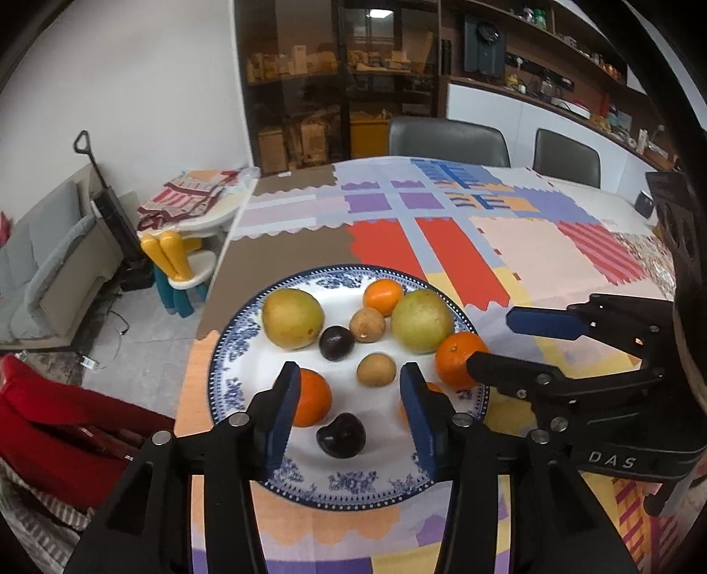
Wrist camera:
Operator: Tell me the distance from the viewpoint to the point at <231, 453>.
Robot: 62 mm
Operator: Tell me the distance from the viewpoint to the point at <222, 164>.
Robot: 1255 mm
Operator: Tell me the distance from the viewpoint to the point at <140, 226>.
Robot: 913 mm
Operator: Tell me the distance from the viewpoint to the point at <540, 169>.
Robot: 699 mm
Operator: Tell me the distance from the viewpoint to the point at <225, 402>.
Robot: 173 mm
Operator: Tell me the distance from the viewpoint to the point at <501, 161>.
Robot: 599 mm
